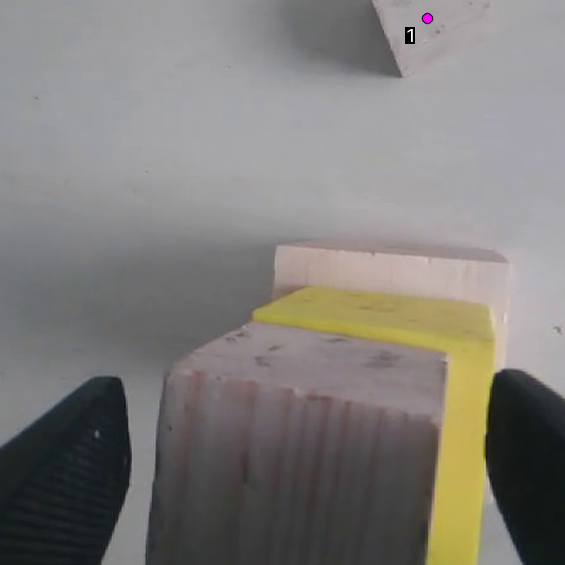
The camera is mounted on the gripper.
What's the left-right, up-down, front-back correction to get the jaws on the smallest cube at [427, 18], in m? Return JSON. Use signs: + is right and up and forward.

{"right_m": 0.049, "up_m": 0.072, "forward_m": 0.155}

